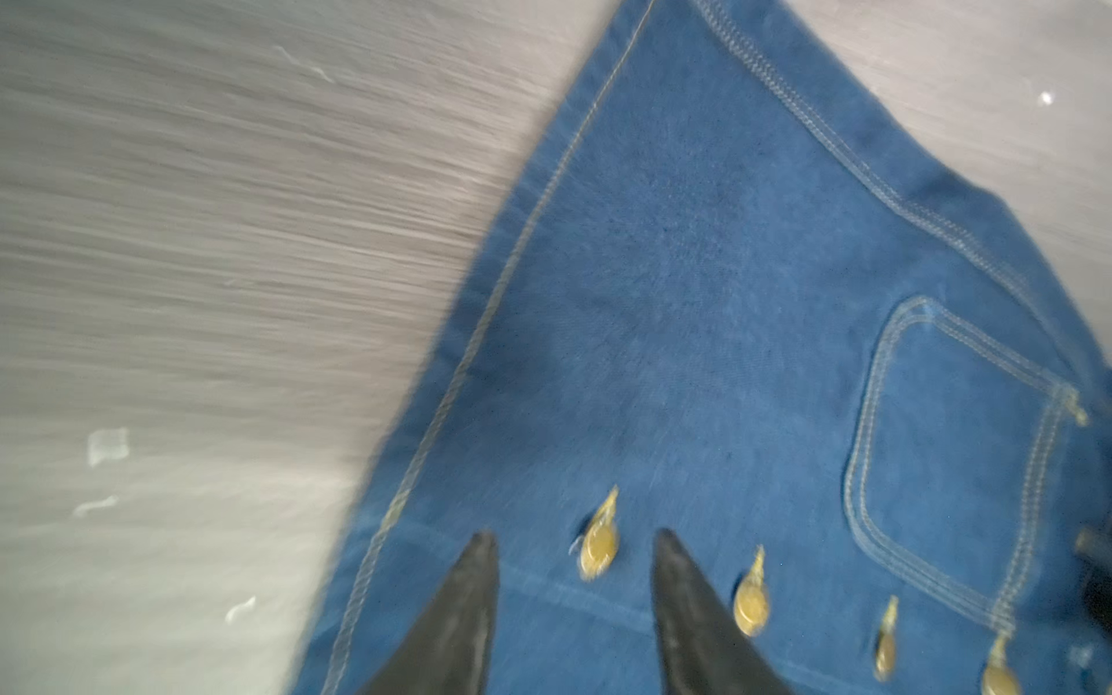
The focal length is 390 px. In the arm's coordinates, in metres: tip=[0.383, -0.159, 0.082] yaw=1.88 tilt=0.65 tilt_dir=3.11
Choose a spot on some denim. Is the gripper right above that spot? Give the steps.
Denim: at (758, 326)
Spot straight below the gripper: (524, 493)
Error right in the picture ≈ 0.109 m
Error up in the picture ≈ 0.066 m
Picture right, in the arm's axes = (cos(yaw), sin(yaw)) = (cos(1.88), sin(1.88)) = (-0.304, 0.953)
Picture up, in the arm's axes = (-sin(yaw), cos(yaw)) = (-0.953, -0.304)
Move = error right × picture right + error up × picture up = 0.109 × (-0.304, 0.953) + 0.066 × (-0.953, -0.304) = (-0.096, 0.084) m
Goal = tip + move = (0.383, -0.159) + (-0.096, 0.084) = (0.287, -0.075) m
Distance to move = √((-0.096)² + 0.084²) = 0.128 m
Lined up (within 0.02 m)? 0.128 ≥ 0.02, so no
